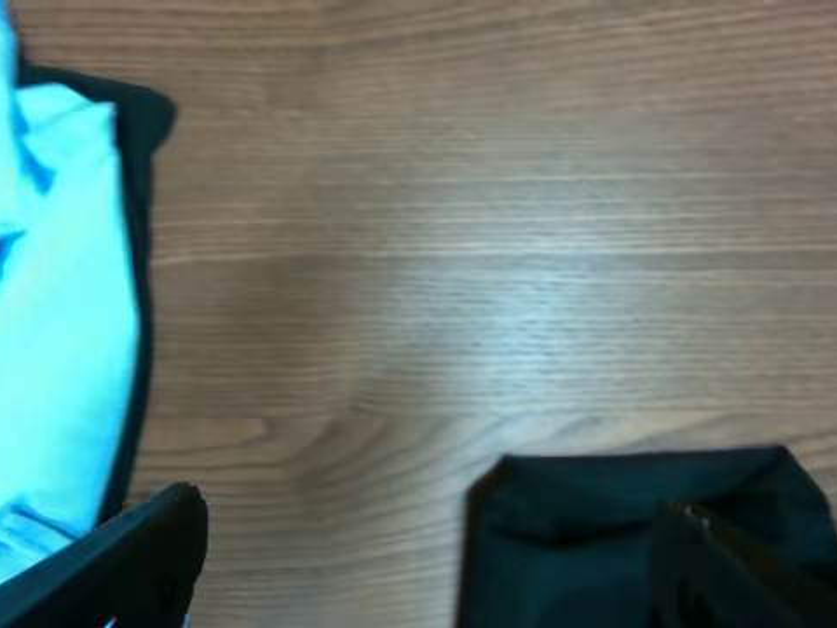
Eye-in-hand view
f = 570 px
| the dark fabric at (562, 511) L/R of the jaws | Right |
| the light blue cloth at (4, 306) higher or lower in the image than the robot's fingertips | Higher |
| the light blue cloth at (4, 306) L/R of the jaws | Left |
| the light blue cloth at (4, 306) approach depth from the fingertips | 18.5 cm |
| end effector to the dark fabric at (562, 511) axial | 16.2 cm |
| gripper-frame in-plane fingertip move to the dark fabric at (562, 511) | Right 7.3 cm; down 16.3 cm |
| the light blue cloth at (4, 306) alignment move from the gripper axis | Left 21.5 cm; down 4.8 cm |
